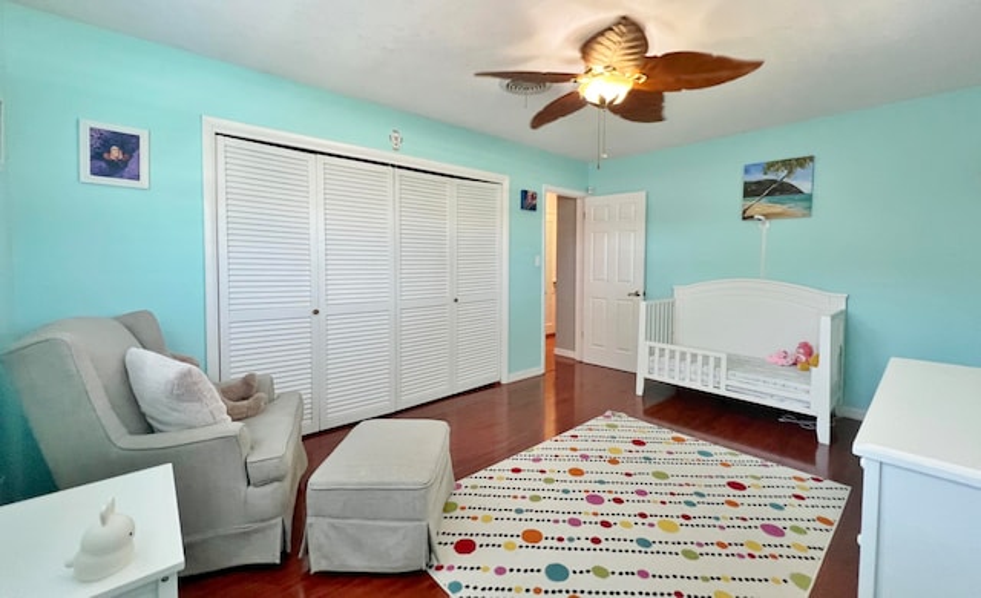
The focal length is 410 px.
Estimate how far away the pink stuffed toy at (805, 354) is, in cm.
317.4
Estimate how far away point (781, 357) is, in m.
3.270
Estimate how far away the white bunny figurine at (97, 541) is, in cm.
88.0
